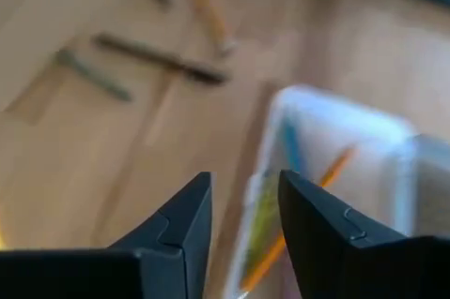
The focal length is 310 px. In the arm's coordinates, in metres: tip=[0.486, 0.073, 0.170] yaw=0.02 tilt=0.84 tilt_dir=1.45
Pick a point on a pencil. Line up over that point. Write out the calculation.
Pencil: at (252, 279)
Where the gripper would land: (195, 241)
Gap right in the picture: about 0.047 m
Gap up in the picture: about -0.029 m
Picture right, in the arm's axes = (cos(yaw), sin(yaw)) = (cos(0.02), sin(0.02)) = (1.000, 0.020)
Picture up, in the arm's axes = (-sin(yaw), cos(yaw)) = (-0.020, 1.000)
Move = gap right * picture right + gap up * picture up = 0.047 * (1.000, 0.020) + (-0.029) * (-0.020, 1.000) = (0.048, -0.028) m
Goal = tip + move = (0.486, 0.073) + (0.048, -0.028) = (0.534, 0.045) m
Distance to move = sqrt(0.048^2 + (-0.028)^2) = 0.056 m
Already lined up (within 0.02 m)? 0.056 >= 0.02, so no
